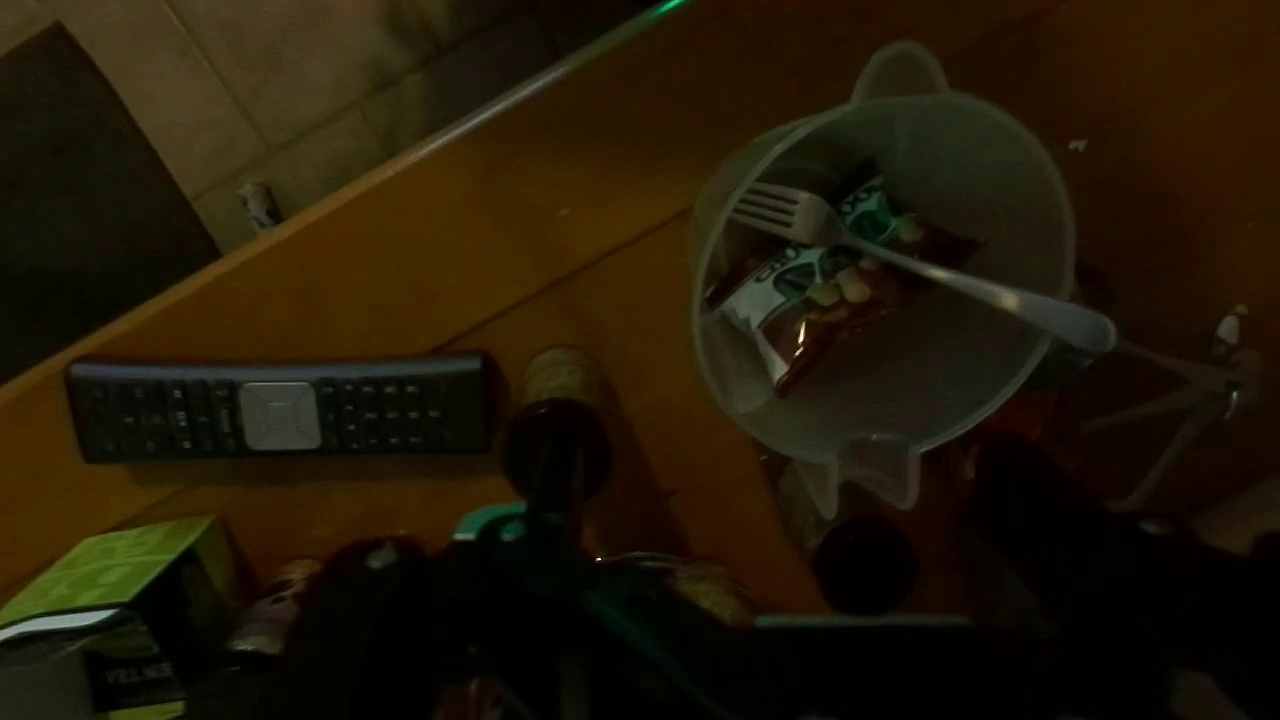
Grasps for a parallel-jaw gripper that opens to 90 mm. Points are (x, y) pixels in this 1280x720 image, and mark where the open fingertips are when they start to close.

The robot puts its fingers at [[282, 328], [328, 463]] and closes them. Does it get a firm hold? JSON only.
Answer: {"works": true}

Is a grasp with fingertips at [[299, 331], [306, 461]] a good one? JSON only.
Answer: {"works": true}

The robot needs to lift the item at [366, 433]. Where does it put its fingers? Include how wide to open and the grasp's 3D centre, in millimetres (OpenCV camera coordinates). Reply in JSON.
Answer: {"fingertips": [[287, 335], [305, 458]], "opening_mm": 66, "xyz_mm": [-175, 18, 370]}

